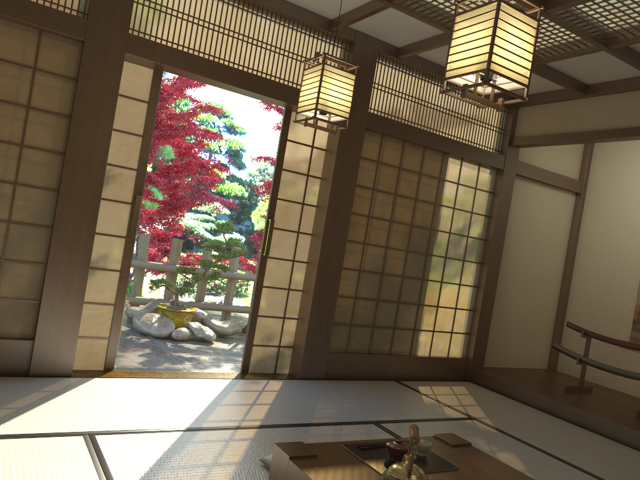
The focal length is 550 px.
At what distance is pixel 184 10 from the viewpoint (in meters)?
4.02

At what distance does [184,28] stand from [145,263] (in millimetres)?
3320

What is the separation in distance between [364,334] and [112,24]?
10.7ft

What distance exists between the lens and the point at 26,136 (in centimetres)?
358

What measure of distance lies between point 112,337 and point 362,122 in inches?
105

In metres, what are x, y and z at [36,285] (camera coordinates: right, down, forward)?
(-1.88, 0.30, 3.68)

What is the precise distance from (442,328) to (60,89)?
4.01 metres

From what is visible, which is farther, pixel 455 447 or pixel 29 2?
pixel 29 2

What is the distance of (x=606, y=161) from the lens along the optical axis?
634 cm

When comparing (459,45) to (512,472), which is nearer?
(459,45)

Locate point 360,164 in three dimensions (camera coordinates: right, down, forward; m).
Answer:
(0.36, -0.67, 4.94)

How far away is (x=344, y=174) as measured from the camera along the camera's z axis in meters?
4.74

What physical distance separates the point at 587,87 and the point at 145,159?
3.94m

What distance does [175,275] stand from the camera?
6885 mm

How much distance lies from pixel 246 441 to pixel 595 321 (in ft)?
15.2

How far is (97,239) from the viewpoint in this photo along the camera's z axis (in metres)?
3.96

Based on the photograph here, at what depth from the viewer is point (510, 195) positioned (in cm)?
584

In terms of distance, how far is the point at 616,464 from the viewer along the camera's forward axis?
12.5ft

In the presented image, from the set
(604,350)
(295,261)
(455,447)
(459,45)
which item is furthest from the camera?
(604,350)

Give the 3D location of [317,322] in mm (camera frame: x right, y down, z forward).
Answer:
(-24, 701, 4729)

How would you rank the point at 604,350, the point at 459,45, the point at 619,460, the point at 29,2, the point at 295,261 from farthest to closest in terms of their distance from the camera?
1. the point at 604,350
2. the point at 295,261
3. the point at 619,460
4. the point at 29,2
5. the point at 459,45

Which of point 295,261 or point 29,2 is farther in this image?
point 295,261

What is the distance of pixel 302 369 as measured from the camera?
469cm
